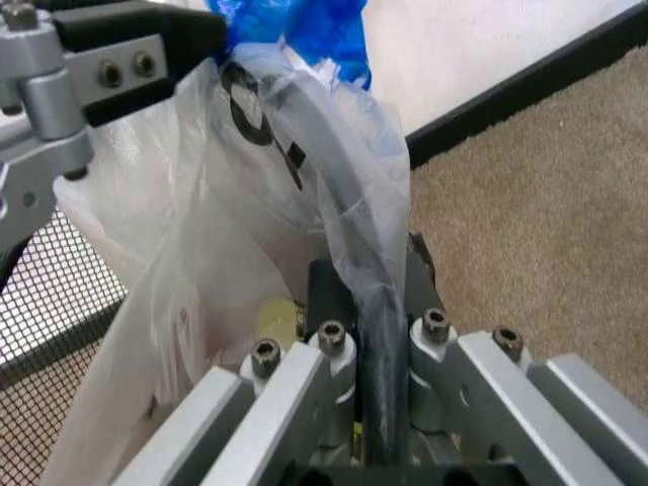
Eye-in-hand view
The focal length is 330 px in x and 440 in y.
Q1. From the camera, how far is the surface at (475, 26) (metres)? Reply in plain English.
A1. The distance between the lens and the surface at (475, 26) is 0.398 m.

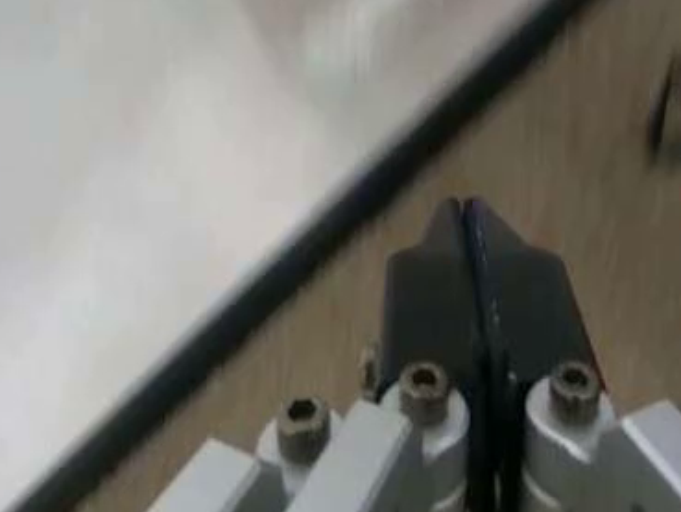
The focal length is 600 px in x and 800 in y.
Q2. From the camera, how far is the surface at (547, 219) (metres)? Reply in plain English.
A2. The distance between the lens and the surface at (547, 219) is 0.479 m.

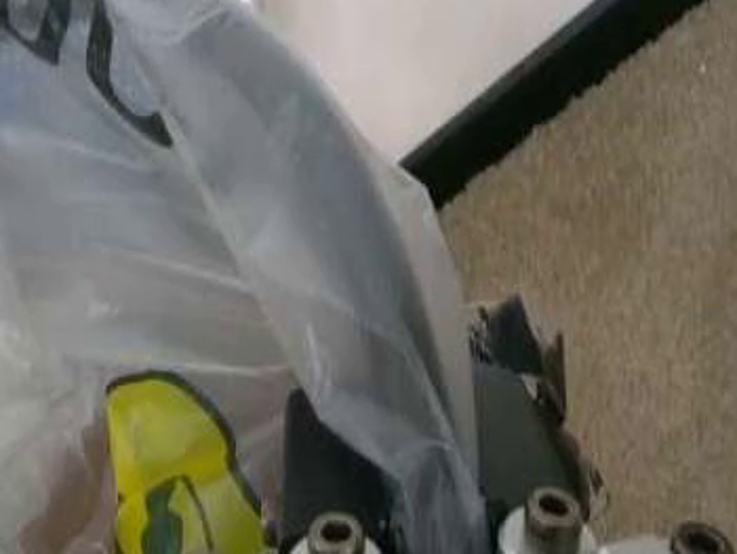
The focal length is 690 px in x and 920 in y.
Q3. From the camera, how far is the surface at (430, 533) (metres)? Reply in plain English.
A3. The distance between the lens and the surface at (430, 533) is 0.095 m.

